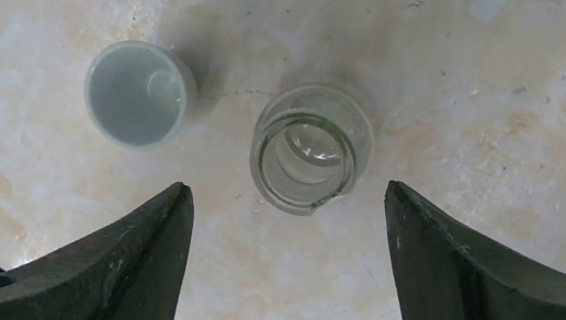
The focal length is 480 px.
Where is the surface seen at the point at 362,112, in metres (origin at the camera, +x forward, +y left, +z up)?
(0.220, -0.037, 0.022)

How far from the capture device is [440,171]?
22.1cm

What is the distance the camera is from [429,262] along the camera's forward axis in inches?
4.07

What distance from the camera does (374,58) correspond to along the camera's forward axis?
21.4 centimetres

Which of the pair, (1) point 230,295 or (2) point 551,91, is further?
(1) point 230,295

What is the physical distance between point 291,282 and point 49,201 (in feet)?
0.443

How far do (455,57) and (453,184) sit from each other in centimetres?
5.9

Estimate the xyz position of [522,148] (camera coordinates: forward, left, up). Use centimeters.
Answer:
(21.3, -11.0, 0.5)

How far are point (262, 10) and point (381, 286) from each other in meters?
0.146

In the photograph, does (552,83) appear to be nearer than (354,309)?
Yes

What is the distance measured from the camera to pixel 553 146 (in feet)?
0.690

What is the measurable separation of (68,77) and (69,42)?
18mm

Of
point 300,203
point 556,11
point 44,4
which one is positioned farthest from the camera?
point 44,4

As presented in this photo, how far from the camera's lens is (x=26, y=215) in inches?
10.33

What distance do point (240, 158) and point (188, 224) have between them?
92mm

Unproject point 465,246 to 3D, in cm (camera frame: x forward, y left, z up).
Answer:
(9.4, -3.6, -1.7)

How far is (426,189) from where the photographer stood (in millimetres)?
224

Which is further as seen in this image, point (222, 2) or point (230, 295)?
point (230, 295)

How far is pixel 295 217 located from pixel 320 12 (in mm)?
100

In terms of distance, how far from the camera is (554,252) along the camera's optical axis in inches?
8.71

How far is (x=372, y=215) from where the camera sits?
0.231 m

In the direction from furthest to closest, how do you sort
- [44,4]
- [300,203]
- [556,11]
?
[44,4] > [556,11] > [300,203]

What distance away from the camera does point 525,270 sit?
0.083 metres
